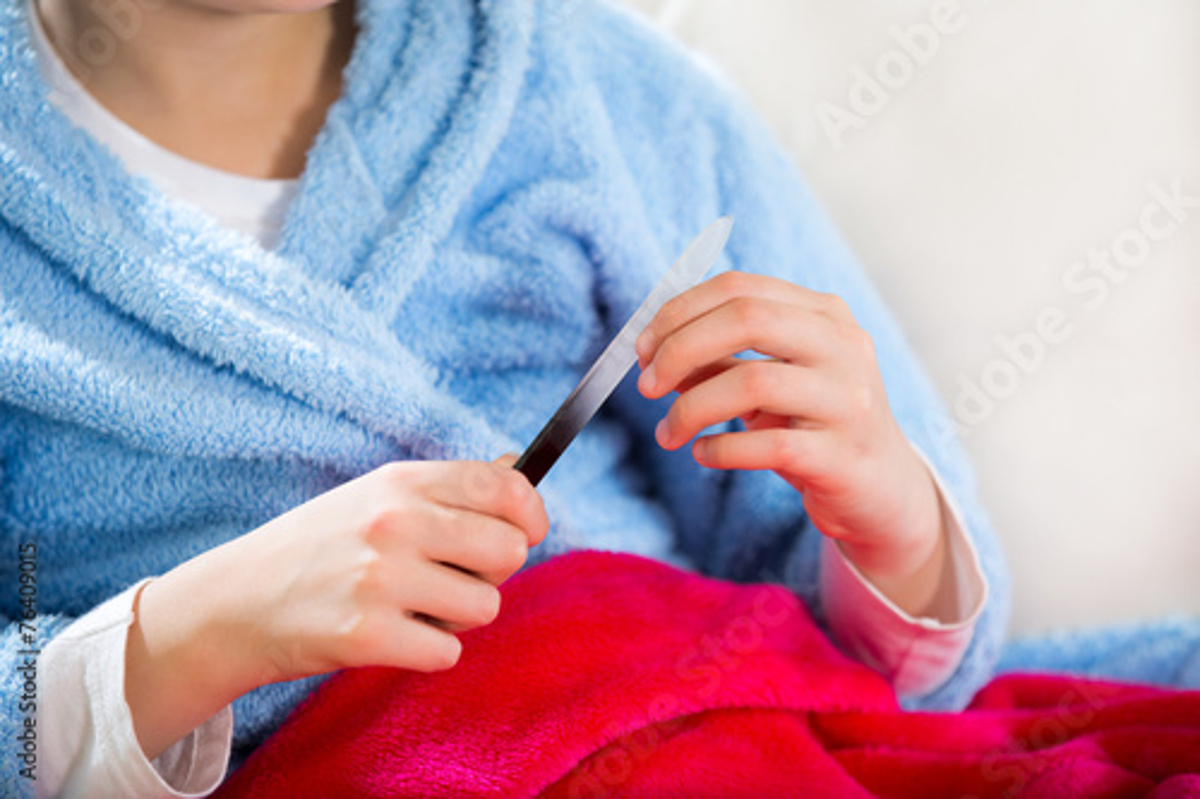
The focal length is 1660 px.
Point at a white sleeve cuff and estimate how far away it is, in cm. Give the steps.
Pixel: (896, 627)
Endpoints: (853, 656), (975, 550)
Apparent size = √((975 − 853)² + (656 − 550)²) = 162 px
Physical size ≈ 5.8 cm
Depth = focal length × physical size ÷ apparent size = 1660 × 5.8 ÷ 162 = 59.4 cm
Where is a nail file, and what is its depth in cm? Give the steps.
Pixel: (620, 353)
Endpoints: (526, 476), (728, 217)
Apparent size = √((728 − 526)² + (476 − 217)²) = 328 px
Physical size ≈ 9.7 cm
Depth = focal length × physical size ÷ apparent size = 1660 × 9.7 ÷ 328 = 49.1 cm
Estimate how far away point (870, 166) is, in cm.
69.7
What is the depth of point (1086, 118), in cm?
65.7
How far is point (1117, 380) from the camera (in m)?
0.659
